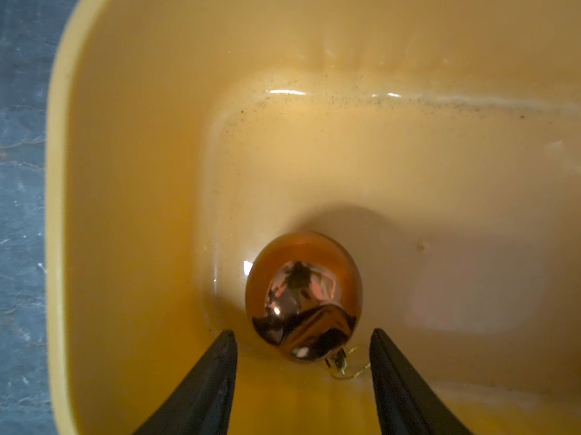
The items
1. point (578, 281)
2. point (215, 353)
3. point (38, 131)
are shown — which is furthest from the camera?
point (38, 131)

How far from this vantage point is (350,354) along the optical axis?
125 mm

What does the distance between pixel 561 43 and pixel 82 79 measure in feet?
0.50

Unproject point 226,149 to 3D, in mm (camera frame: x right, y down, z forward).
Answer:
(-32, -32, 124)

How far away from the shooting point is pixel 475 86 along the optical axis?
0.10 metres

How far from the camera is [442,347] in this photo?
118 millimetres

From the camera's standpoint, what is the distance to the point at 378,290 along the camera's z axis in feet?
0.39

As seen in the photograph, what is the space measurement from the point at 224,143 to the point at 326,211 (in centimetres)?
6.0

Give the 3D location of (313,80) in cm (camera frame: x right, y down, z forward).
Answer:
(1.1, -6.0, 11.2)

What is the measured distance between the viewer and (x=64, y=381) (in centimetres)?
6.6

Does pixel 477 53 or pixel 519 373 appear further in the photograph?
pixel 519 373

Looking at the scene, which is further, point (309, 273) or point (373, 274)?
point (373, 274)

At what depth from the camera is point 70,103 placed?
6.6 centimetres

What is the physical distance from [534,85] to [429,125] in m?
0.04

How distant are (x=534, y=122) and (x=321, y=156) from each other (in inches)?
3.79

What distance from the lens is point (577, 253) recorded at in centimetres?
10.5

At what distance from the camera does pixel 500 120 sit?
0.10 metres

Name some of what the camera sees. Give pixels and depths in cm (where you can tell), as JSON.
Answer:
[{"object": "yellow tray", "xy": [113, 150]}, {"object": "shiny copper ornament", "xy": [303, 297], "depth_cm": 8.4}]
